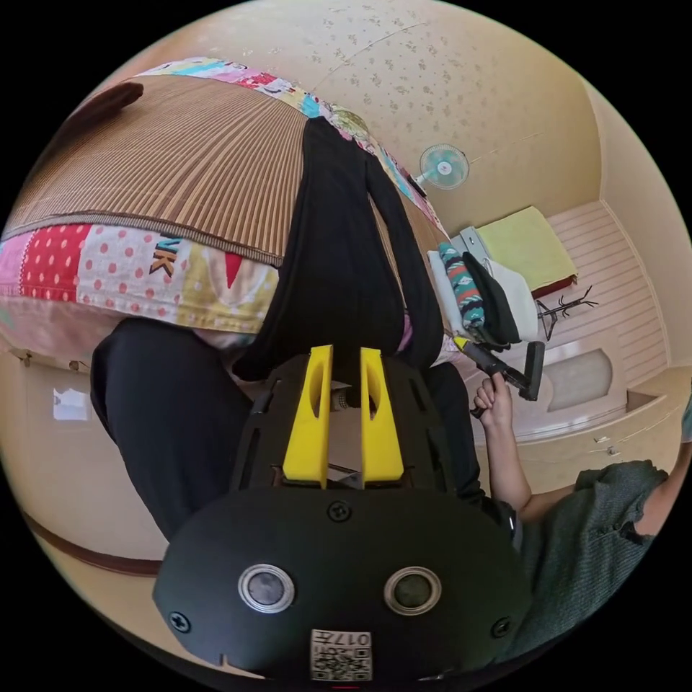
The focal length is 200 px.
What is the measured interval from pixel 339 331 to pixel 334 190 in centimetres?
41.4

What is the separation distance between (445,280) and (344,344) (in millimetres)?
757

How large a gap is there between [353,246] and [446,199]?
260.5 cm

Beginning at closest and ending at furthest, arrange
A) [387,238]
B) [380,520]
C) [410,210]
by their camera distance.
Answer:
[380,520] < [387,238] < [410,210]

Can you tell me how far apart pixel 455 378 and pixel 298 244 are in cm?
64.7

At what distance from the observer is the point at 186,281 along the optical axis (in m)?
0.200

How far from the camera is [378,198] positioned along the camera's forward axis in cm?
66.8

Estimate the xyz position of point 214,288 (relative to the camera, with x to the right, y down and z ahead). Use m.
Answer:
(-0.184, -0.088, 0.232)

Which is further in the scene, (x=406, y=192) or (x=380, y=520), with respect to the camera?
(x=406, y=192)

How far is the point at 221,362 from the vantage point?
0.295 meters

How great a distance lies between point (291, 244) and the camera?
11.75 inches

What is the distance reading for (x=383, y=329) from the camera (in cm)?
45.1

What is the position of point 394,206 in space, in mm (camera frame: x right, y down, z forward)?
(195, -638, 734)

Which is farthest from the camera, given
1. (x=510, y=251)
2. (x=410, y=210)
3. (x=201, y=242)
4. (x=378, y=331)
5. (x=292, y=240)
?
(x=510, y=251)

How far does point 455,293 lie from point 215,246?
3.057 ft

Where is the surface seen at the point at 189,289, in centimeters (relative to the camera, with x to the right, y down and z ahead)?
(-20.8, -8.3, 20.7)

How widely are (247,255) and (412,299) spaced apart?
1.506 ft

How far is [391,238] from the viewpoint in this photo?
25.12 inches

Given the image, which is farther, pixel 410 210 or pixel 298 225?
pixel 410 210

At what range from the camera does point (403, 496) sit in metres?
0.050

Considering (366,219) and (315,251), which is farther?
(366,219)

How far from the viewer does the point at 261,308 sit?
0.924ft

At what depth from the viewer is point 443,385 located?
64.5 cm
